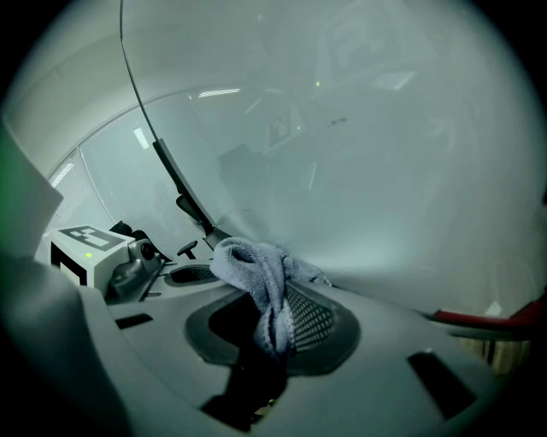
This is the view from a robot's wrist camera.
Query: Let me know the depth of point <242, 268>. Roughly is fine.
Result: That's 4 in.
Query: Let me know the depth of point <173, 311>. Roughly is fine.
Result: That's 2 in.
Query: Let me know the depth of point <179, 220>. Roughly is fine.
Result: That's 40 in.
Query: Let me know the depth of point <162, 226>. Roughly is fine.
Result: That's 37 in.
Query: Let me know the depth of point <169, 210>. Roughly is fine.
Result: That's 38 in.
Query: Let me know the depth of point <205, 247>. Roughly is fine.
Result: That's 47 in.
